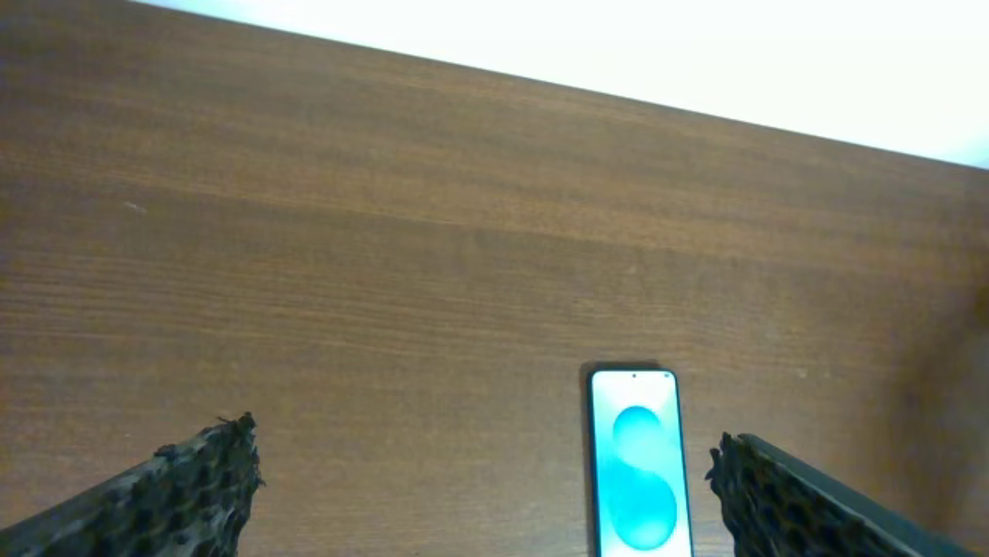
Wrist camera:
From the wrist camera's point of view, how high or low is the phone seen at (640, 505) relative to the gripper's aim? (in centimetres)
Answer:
24.2 cm down
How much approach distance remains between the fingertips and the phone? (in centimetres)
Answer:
18.9 cm
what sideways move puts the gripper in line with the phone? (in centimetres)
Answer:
10.8 cm right
